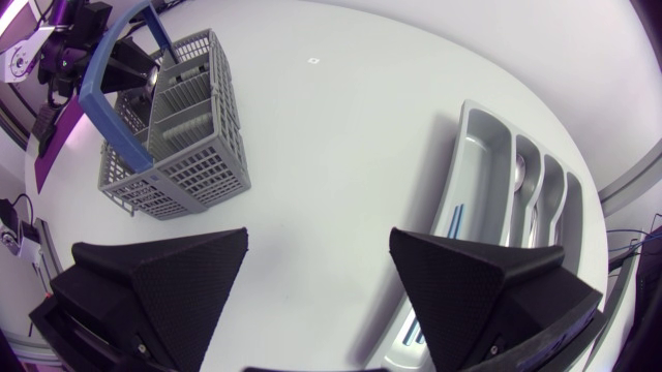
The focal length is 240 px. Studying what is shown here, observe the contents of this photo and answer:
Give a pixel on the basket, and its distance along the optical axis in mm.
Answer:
(177,124), 211 mm

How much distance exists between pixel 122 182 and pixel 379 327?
29.8cm

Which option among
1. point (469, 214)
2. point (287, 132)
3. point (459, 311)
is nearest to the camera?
point (459, 311)

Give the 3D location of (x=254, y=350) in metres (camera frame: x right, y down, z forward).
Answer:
(-0.073, 0.193, 0.196)

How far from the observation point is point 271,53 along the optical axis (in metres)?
0.408

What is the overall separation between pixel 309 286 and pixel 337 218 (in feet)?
0.273

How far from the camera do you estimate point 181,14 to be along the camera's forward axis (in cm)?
58.0

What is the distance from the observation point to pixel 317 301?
223mm

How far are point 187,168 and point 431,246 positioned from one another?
20.2 centimetres

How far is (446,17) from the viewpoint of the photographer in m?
0.409

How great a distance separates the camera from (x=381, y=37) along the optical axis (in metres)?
0.431

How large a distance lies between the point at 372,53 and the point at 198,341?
1.545ft

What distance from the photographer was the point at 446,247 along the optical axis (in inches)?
2.46

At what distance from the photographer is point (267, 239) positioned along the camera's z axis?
0.254 meters

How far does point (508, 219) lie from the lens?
0.200m

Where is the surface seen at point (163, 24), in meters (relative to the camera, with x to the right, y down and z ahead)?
(-0.558, -0.532, 0.564)

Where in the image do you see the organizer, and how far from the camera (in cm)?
(486, 155), 29.4 cm

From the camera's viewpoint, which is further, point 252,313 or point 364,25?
point 364,25

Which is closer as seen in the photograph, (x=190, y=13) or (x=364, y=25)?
(x=364, y=25)
